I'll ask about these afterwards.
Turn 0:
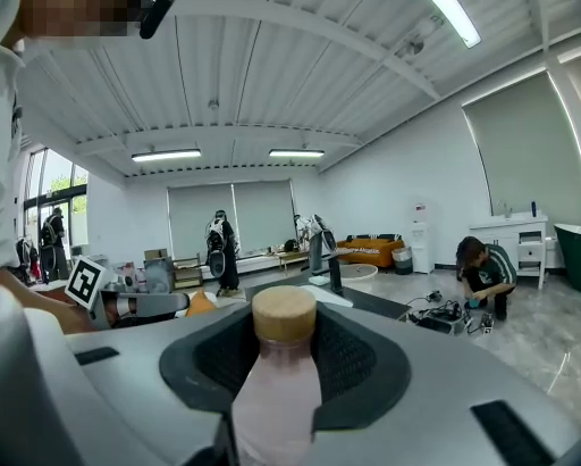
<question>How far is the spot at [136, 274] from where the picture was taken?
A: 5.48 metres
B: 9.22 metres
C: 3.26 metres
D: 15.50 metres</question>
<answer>C</answer>
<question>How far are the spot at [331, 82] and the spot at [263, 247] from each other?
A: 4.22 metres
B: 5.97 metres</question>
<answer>A</answer>
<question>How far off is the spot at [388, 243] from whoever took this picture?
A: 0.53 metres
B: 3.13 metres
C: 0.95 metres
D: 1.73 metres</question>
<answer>B</answer>
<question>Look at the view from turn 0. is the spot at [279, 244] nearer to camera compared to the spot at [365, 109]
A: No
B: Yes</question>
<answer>A</answer>
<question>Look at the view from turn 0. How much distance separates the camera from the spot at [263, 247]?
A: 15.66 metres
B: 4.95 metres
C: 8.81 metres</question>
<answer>B</answer>
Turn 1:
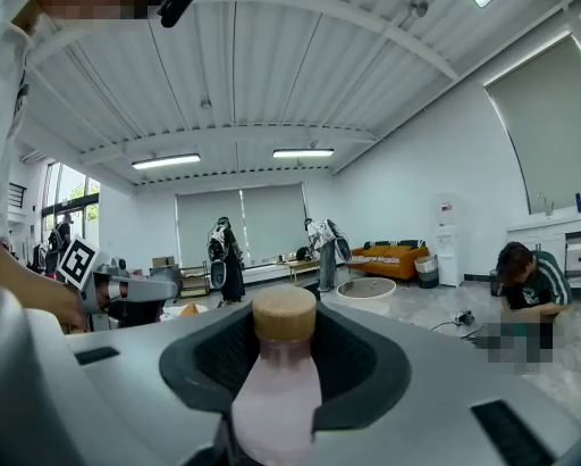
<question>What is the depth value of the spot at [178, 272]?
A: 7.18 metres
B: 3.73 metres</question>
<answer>B</answer>
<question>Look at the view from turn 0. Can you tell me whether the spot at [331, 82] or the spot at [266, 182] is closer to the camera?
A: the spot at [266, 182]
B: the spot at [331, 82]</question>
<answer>B</answer>
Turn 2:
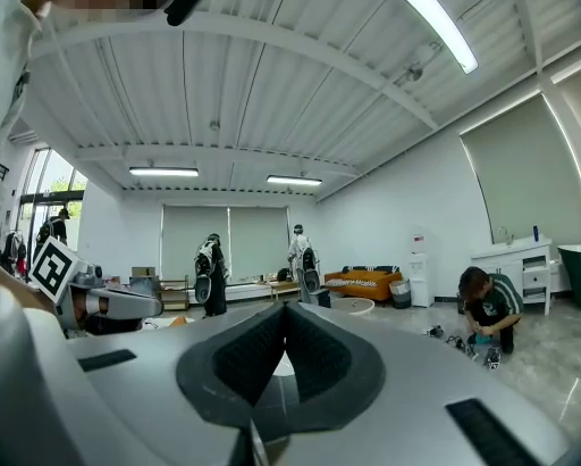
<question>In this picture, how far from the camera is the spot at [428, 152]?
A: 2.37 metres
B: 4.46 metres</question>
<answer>A</answer>
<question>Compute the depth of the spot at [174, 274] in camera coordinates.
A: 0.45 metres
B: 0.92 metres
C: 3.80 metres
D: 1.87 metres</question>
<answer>C</answer>
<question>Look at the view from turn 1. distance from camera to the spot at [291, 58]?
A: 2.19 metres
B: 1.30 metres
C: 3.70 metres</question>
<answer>B</answer>
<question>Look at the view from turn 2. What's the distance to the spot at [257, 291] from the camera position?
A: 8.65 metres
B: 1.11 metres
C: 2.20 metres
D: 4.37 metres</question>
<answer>D</answer>
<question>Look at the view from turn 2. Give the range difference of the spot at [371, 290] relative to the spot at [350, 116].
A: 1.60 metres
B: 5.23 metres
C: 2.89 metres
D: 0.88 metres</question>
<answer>D</answer>
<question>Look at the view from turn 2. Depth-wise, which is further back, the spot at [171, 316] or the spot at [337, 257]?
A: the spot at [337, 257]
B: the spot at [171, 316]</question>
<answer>A</answer>
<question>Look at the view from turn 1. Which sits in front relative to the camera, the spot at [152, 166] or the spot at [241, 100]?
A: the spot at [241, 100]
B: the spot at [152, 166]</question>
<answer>A</answer>
